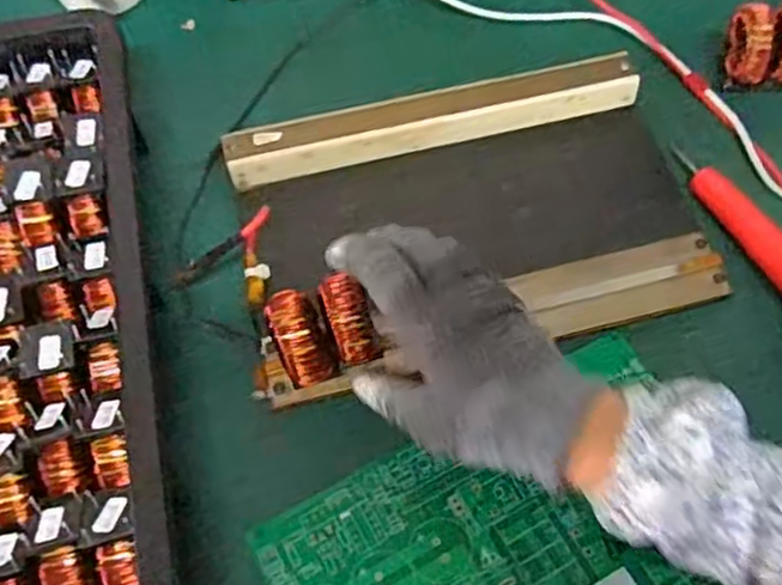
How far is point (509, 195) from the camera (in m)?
0.501
